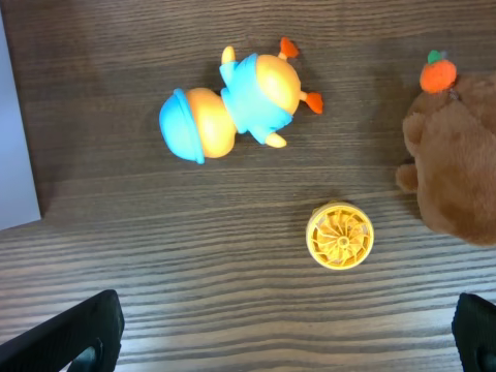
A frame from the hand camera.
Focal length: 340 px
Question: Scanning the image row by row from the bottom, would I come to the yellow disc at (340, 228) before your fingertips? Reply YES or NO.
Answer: NO.

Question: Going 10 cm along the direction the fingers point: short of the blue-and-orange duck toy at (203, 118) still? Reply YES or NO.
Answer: YES.

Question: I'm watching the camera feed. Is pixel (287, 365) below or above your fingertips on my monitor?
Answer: Below.

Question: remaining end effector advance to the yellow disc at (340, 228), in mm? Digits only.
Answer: 143

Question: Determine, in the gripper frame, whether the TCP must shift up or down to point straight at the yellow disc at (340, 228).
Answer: down

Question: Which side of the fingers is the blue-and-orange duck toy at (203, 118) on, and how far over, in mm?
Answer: 59 left

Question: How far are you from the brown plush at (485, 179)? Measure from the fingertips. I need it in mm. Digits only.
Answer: 150

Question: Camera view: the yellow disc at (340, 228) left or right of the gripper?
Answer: right

